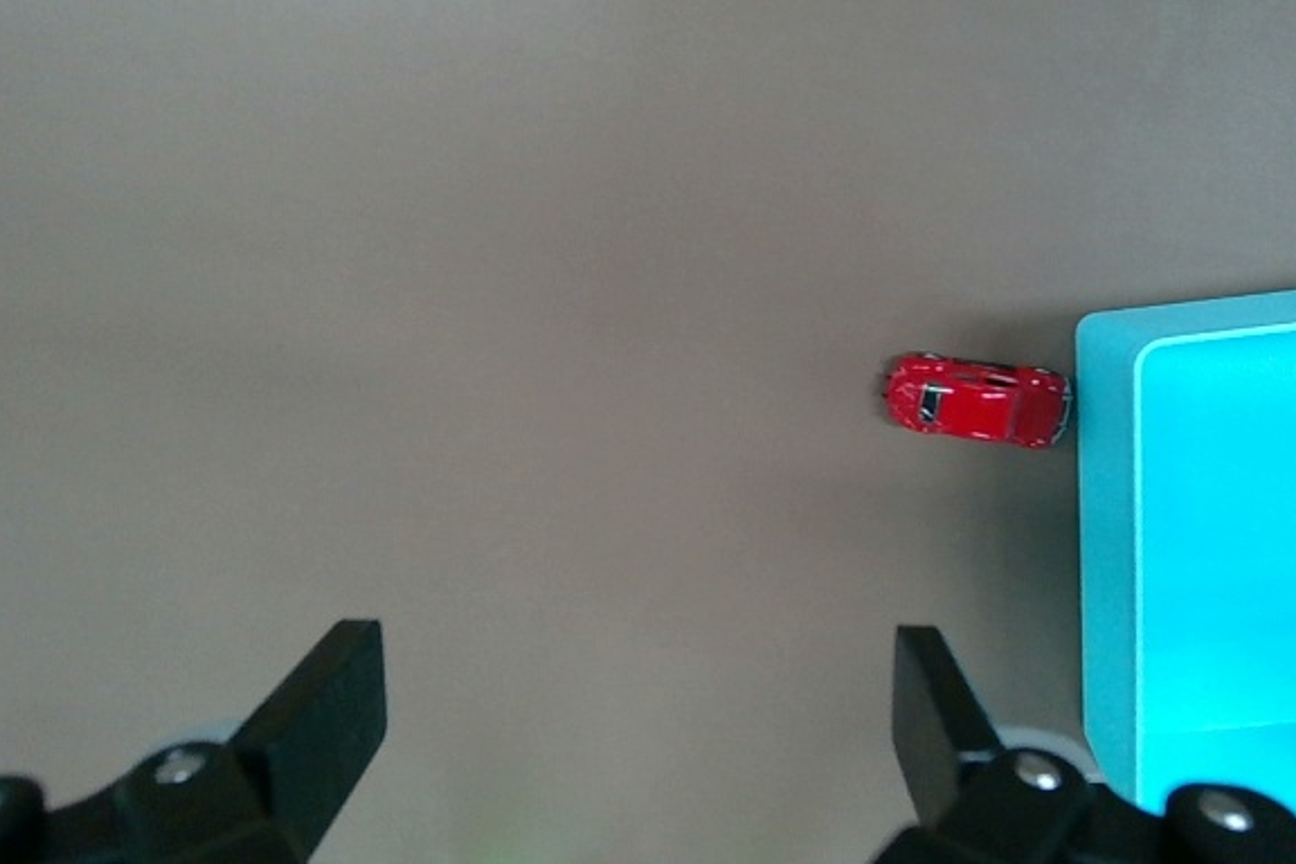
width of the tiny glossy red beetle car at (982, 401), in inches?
1.7 in
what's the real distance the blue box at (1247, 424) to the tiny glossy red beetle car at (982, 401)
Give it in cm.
18.0 cm
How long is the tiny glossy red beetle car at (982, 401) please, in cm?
11.1 cm
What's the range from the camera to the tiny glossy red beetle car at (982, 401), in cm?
50.5 cm
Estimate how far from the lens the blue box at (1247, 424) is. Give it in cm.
53.7 cm
